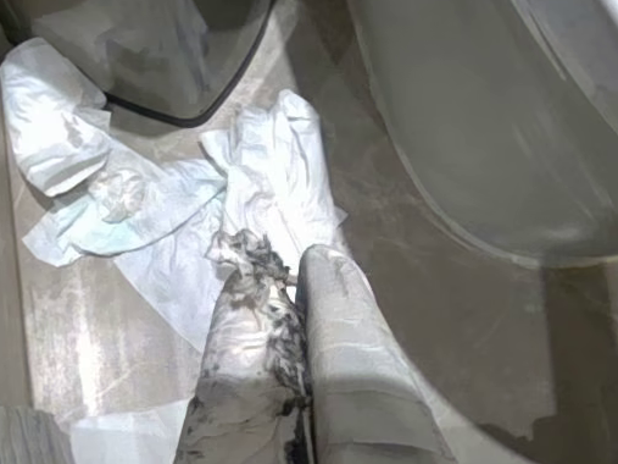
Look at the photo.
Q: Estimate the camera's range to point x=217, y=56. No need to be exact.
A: Looks like 68 centimetres.
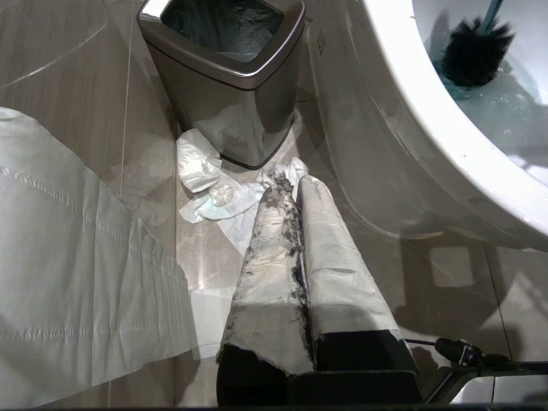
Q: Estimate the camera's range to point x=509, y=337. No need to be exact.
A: Looks like 71 centimetres.
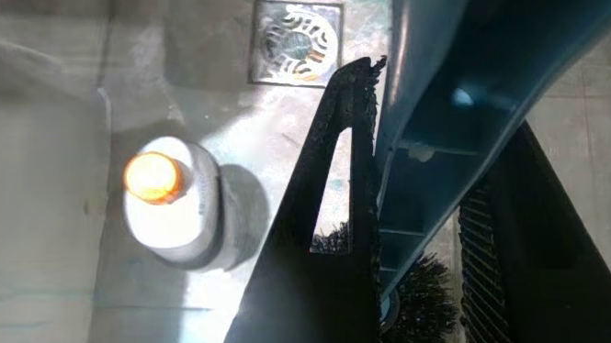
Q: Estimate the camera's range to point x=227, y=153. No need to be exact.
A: Looks like 66 centimetres.
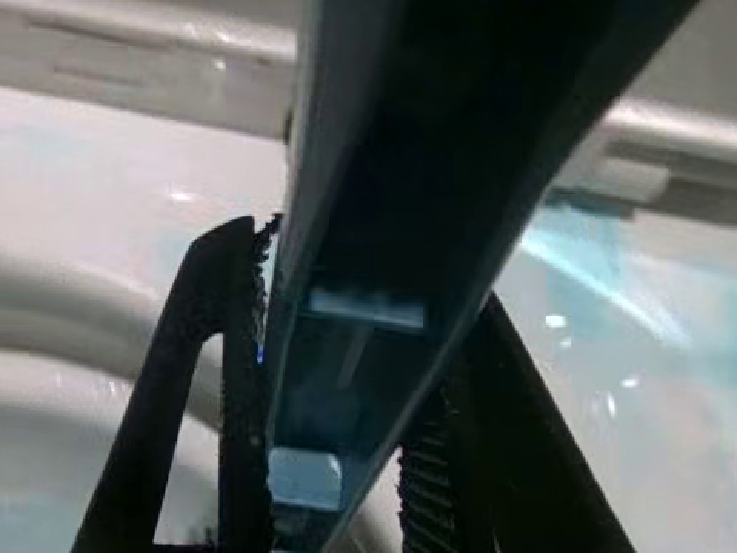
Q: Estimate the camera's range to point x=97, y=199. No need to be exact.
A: Looks like 25 centimetres.
